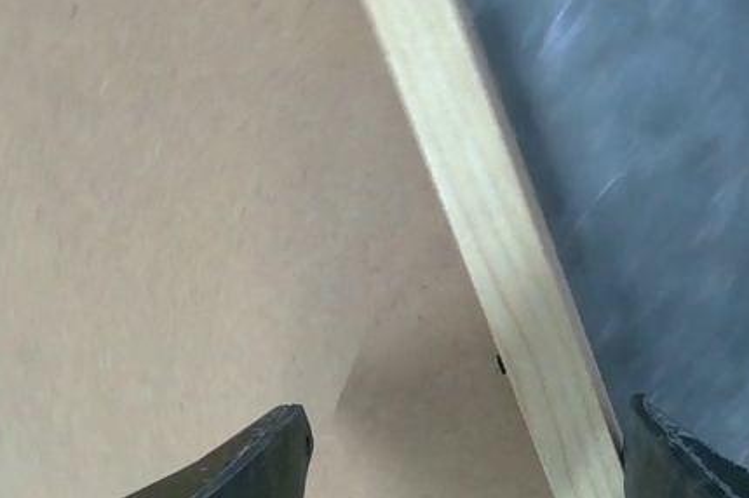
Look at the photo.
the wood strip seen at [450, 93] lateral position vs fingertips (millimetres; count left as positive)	2
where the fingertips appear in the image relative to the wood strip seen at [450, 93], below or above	below
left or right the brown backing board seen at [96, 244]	left
